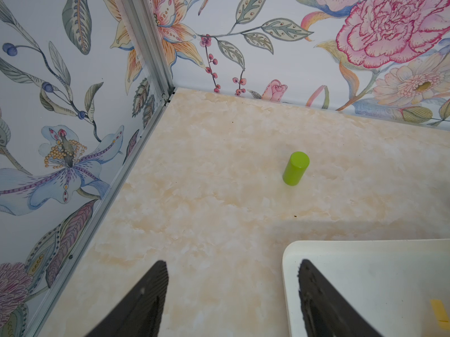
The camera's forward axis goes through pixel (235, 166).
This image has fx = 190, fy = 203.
How would the fingertips need to move, in centimetres along the camera axes x right, y down, z forward, to reach the small green cylinder? Give x, y, z.

(9.9, -5.6, 19.4)

